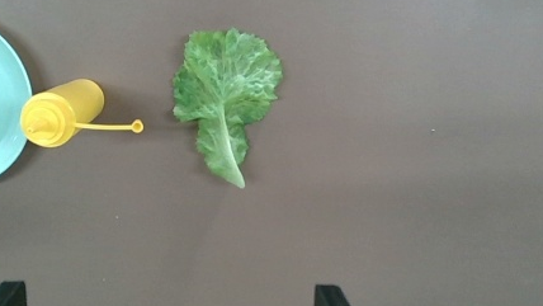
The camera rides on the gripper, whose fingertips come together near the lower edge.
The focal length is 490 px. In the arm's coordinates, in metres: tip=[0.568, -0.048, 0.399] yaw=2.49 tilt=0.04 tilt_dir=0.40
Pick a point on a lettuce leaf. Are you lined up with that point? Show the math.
Lettuce leaf: pixel (227, 78)
Where the gripper would land: (201, 119)
Offset right in the picture ≈ 0.029 m
Offset up in the picture ≈ 0.046 m
Picture right, in the arm's axes = (cos(yaw), sin(yaw)) = (cos(2.49), sin(2.49)) = (-0.795, 0.606)
Picture up, in the arm's axes = (-sin(yaw), cos(yaw)) = (-0.606, -0.795)
Move = offset right * picture right + offset up * picture up = 0.029 * (-0.795, 0.606) + 0.046 * (-0.606, -0.795) = (-0.051, -0.019) m
Target = tip + move = (0.568, -0.048) + (-0.051, -0.019) = (0.517, -0.067) m
Distance to move = sqrt((-0.051)^2 + (-0.019)^2) = 0.054 m
Lined up (within 0.02 m)? 0.054 >= 0.02, so no
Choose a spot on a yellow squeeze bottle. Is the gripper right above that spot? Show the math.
Yellow squeeze bottle: pixel (53, 116)
Where the gripper would land: (201, 119)
Offset right in the picture ≈ -0.120 m
Offset up in the picture ≈ 0.025 m
Picture right, in the arm's axes = (cos(yaw), sin(yaw)) = (cos(2.49), sin(2.49)) = (-0.795, 0.606)
Picture up, in the arm's axes = (-sin(yaw), cos(yaw)) = (-0.606, -0.795)
Move = offset right * picture right + offset up * picture up = -0.120 * (-0.795, 0.606) + 0.025 * (-0.606, -0.795) = (0.080, -0.093) m
Target = tip + move = (0.568, -0.048) + (0.080, -0.093) = (0.648, -0.141) m
Distance to move = sqrt(0.080^2 + (-0.093)^2) = 0.123 m
Lined up (within 0.02 m)? 0.123 >= 0.02, so no
